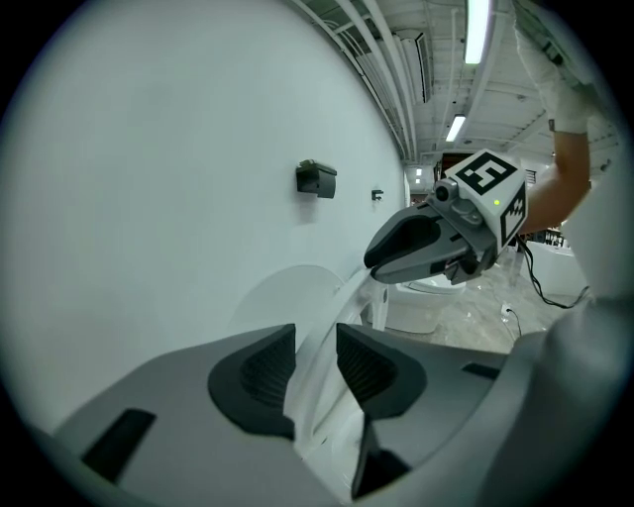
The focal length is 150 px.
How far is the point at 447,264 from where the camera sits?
12.9 centimetres

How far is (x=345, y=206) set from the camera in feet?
3.172

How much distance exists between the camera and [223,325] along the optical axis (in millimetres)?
397

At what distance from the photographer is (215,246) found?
37.1 cm

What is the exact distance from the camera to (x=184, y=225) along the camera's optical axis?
0.299 m

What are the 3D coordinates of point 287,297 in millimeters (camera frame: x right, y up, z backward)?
(-45, -71, -229)

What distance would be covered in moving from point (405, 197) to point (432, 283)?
17.027 ft

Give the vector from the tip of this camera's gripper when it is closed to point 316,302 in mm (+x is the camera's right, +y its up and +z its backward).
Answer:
(-7, -43, -171)

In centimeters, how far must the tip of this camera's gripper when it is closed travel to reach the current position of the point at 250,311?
11.8

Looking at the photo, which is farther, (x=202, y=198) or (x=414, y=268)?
(x=202, y=198)

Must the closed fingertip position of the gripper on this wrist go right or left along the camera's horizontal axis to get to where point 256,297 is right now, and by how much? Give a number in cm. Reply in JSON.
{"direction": "left", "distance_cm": 8.8}

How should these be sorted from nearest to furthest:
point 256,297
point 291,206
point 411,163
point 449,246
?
point 449,246 < point 256,297 < point 291,206 < point 411,163

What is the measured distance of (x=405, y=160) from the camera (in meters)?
3.786

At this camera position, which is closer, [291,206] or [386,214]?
[291,206]

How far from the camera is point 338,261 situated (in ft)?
3.161

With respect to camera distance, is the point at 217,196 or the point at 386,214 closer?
the point at 217,196

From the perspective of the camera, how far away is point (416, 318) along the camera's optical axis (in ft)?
3.088

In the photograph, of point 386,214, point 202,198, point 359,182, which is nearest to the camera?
point 202,198

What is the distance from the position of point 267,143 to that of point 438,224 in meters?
0.571

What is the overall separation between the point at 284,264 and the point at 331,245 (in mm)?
364

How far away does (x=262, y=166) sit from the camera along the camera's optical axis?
454 mm

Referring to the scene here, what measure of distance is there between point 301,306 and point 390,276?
163 millimetres

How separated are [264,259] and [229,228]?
163mm

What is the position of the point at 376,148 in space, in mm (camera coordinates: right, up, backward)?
(756, 1305, -1557)

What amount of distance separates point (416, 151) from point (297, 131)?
14.421 feet

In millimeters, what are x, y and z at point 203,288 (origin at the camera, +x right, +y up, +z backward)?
(-310, -99, -349)

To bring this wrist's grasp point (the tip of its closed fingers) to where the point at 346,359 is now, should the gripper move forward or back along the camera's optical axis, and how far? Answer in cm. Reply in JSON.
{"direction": "back", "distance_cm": 2.7}
